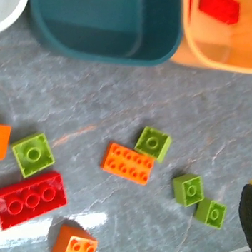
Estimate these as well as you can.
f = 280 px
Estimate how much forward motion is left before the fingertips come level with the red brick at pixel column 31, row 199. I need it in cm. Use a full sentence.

The gripper's remaining advance to be level with the red brick at pixel column 31, row 199 is 12.5 cm.

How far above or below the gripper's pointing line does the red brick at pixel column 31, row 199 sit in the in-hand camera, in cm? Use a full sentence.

In the end effector frame, the vertical misalignment between the approach axis and the red brick at pixel column 31, row 199 is 14.2 cm down.

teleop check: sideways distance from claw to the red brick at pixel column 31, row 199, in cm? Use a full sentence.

The off-center distance of the red brick at pixel column 31, row 199 from the gripper centerline is 7.8 cm left.

